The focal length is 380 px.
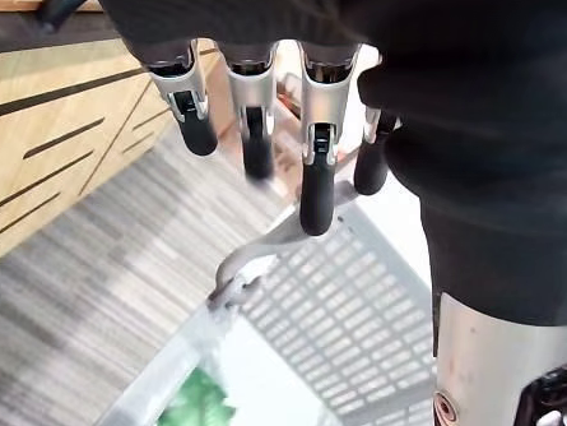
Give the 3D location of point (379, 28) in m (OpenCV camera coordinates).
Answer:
(0.015, -0.028, 0.063)

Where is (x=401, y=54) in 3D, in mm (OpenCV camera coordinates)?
(18, -24, 62)

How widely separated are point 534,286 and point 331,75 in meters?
0.10

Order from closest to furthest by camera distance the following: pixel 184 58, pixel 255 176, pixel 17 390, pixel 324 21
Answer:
pixel 324 21 → pixel 184 58 → pixel 255 176 → pixel 17 390

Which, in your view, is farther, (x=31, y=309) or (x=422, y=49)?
(x=31, y=309)

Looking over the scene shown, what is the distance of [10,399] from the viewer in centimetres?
74.9

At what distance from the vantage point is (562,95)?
0.05 meters

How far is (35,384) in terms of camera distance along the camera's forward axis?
0.79m

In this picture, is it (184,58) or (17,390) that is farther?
(17,390)

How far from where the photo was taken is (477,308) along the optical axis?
83 millimetres

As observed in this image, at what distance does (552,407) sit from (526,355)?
0.02 meters

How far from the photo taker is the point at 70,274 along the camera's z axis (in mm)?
989

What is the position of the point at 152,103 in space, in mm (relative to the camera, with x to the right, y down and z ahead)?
(-339, -277, 1054)

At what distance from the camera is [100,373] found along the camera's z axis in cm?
89.8

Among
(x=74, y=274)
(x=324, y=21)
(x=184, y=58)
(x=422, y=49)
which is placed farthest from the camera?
(x=74, y=274)

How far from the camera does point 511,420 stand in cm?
9.5

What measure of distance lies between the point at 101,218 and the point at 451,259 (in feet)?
3.97

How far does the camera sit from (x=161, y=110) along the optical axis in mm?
1185

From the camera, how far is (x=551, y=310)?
0.243 ft

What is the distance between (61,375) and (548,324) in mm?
994

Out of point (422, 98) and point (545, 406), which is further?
point (545, 406)

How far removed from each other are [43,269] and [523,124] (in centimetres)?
109.7
